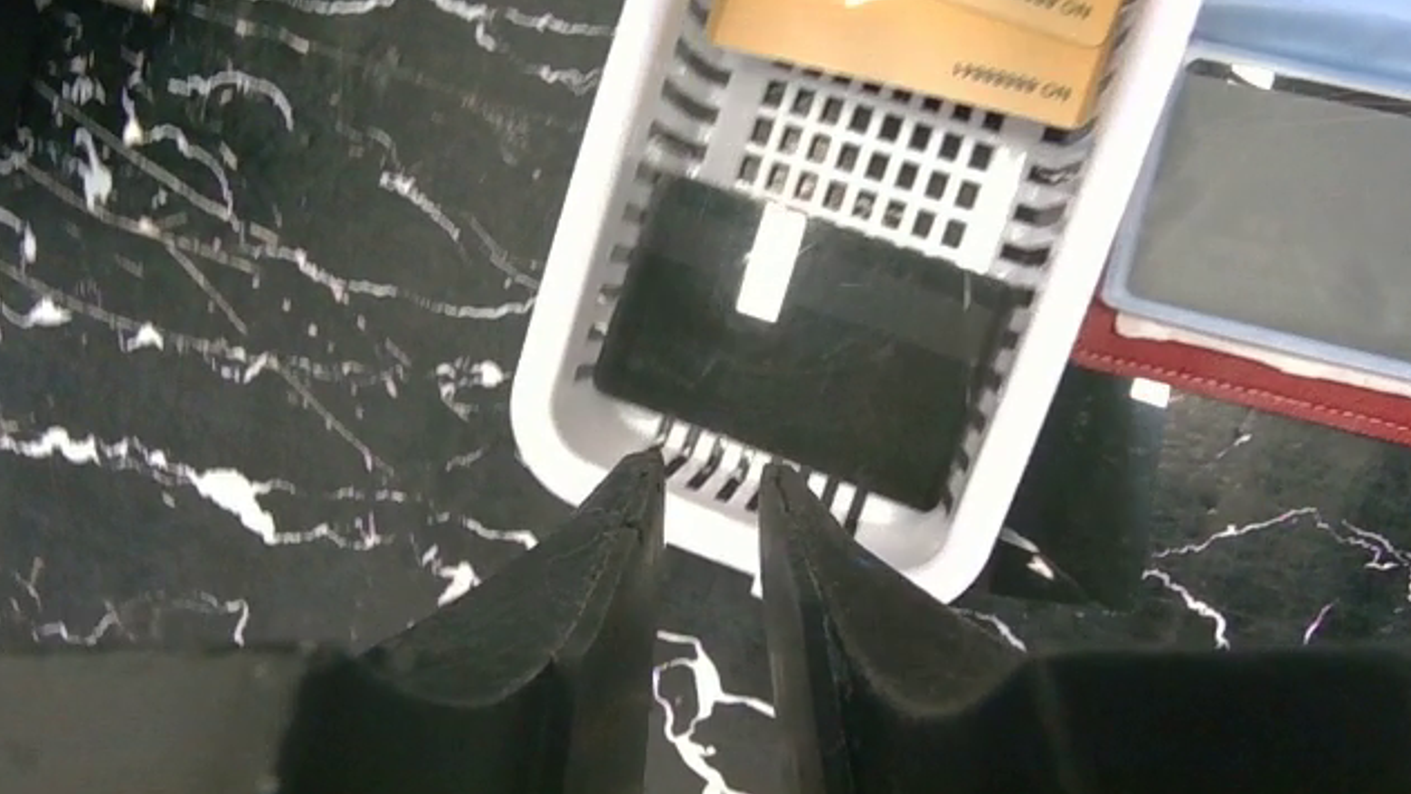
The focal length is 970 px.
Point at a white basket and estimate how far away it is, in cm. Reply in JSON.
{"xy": [964, 184], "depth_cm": 23.4}
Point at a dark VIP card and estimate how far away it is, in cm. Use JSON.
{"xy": [1360, 233], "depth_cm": 20.6}
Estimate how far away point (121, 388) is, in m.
0.277
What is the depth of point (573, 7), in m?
0.247
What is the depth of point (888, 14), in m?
0.210
